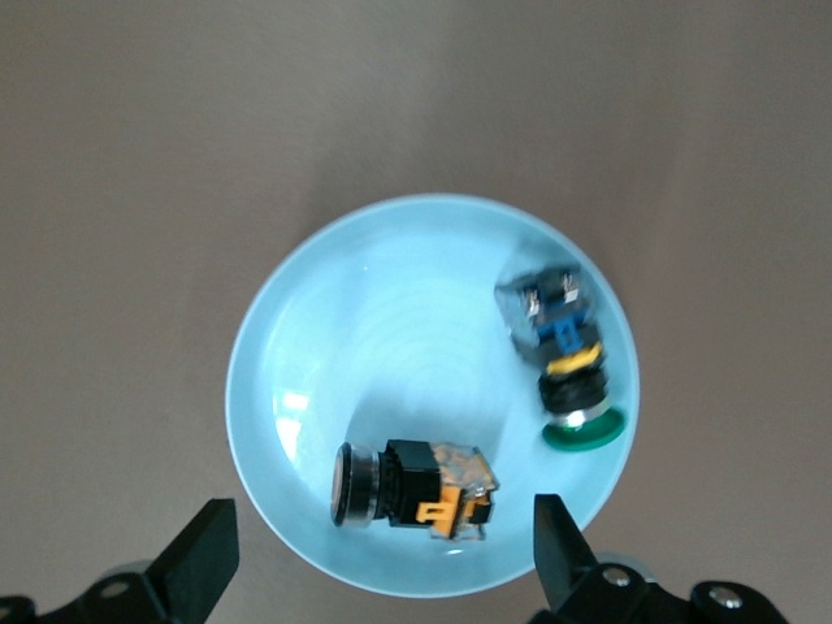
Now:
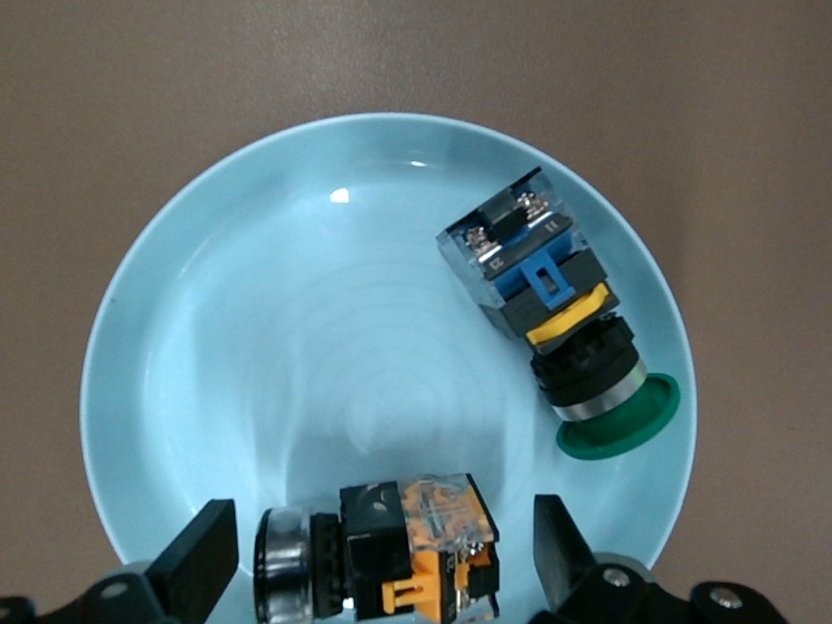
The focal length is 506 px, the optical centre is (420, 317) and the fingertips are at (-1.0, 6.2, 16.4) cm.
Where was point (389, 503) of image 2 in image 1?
[427, 454]
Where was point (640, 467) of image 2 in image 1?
[587, 464]
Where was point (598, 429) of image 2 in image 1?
[568, 434]
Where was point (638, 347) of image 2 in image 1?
[607, 390]
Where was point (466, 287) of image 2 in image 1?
[506, 323]
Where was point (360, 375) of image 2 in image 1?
[419, 364]
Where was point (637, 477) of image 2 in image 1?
[584, 470]
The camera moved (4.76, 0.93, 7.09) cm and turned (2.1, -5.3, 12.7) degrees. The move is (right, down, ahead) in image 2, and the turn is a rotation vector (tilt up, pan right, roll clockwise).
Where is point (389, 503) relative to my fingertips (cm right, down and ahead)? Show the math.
Same point in image 1: (427, 454)
Lens distortion: small
Corrected for the turn = (427, 454) rotated by (-2.1, 5.3, -12.7) degrees = (507, 465)
Disparity in x = 507 - 389 = 118 px
Pixels from centre = 507 - 420 = 87 px
Depth = (focal length * move right - pixels from centre * move ahead) / disparity = (506 * 4.76 - 87 * 7.09) / 118 = (2408.56 - 616.83) / 118 = 1791.73 / 118 = 15.2 cm
Right of the camera = (x - centre x) * depth / focal length = (389 - 420) * 15.2 / 506 = -0.9 cm
Down from the camera = (y - centre y) * depth / focal length = (503 - 317) * 15.2 / 506 = 5.6 cm
Offset = (right, down, depth) - fingertips = (-0.9, 5.6, 15.2) - (-1.0, 6.2, 16.4) = (0.1, -0.6, -1.2) cm
Between the fingers? yes
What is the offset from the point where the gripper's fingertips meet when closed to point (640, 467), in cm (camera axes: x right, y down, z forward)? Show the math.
Same point in image 1: (587, 464)
Lens distortion: small
Corrected for the turn = (587, 464) rotated by (-2.1, 5.3, -12.7) degrees = (675, 443)
Disparity in x = 675 - 640 = 35 px
Pixels from centre = 675 - 420 = 255 px
Depth = (focal length * move right - pixels from centre * move ahead) / disparity = (506 * 4.76 - 255 * 7.09) / 35 = (2408.56 - 1807.95) / 35 = 600.61 / 35 = 17.2 cm
Right of the camera = (x - centre x) * depth / focal length = (640 - 420) * 17.2 / 506 = 7.5 cm
Down from the camera = (y - centre y) * depth / focal length = (467 - 317) * 17.2 / 506 = 5.1 cm
Offset = (right, down, depth) - fingertips = (7.5, 5.1, 17.2) - (-1.0, 6.2, 16.4) = (8.5, -1.1, 0.8) cm
Between the fingers? no
